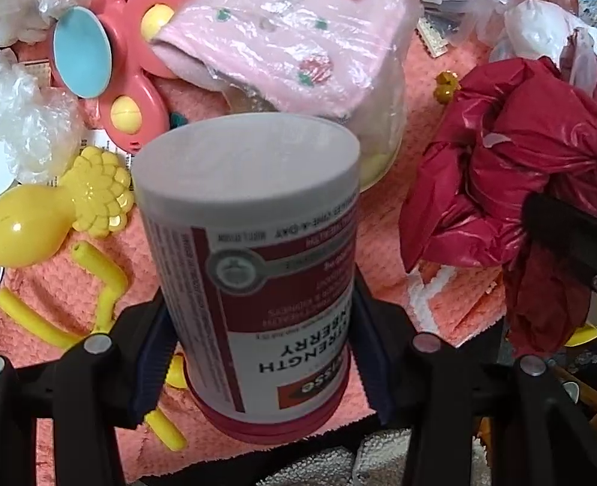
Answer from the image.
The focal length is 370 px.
sensor-to-cranberry supplement bottle @ <260, 262> distance: 70 mm
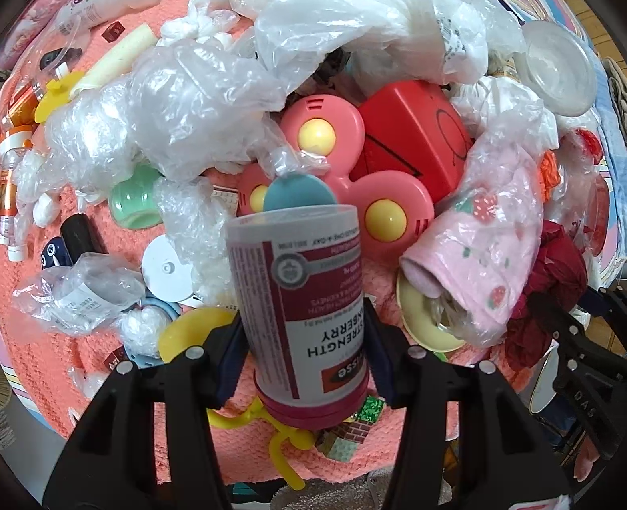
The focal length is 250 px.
sensor-to-cranberry supplement bottle @ <299, 310> distance: 76 mm
